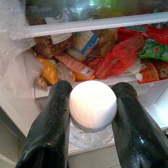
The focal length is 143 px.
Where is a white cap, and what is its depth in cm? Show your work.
Location: (92, 104)
Opposite edges: (93, 80), (93, 132)
Apparent span = 132 - 80 = 52 px
Physical span ≈ 3.0 cm
Depth = focal length * physical span / apparent span = 143 * 3.0 / 52 = 8.2 cm
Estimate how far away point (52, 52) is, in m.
0.445
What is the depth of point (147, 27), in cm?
45.9
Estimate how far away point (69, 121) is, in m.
0.082
